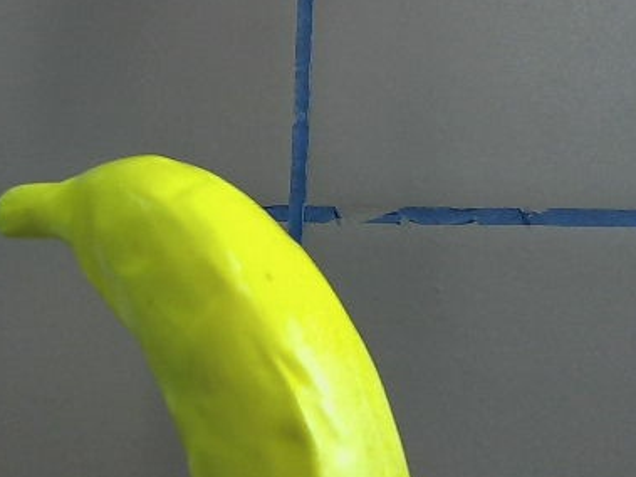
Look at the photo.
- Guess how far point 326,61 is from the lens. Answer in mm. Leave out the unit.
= 475
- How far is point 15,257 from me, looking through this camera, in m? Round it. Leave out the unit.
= 0.47
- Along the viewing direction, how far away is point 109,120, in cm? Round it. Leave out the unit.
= 48
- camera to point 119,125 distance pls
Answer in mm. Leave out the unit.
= 483
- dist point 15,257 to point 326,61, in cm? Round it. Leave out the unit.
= 23
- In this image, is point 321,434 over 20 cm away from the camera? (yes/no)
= no
